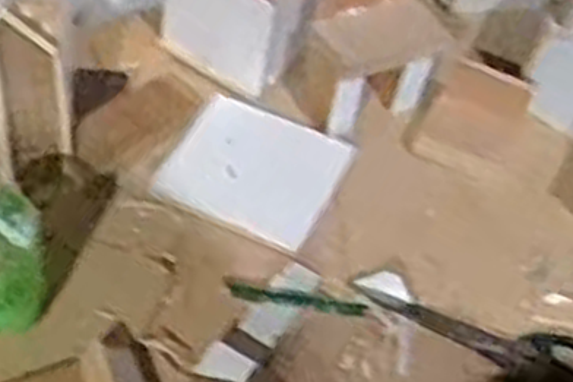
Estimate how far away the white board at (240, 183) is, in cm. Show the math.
Endpoints: (179, 140), (329, 203)
Actual size ≈ 10.2 cm
Size in the image = √((329 − 179)² + (203 − 140)²) = 163 px
Focal length ≈ 1100 px
Distance = focal length × actual size ÷ size in the image = 1100 × 10.2 ÷ 163 = 68.8 cm
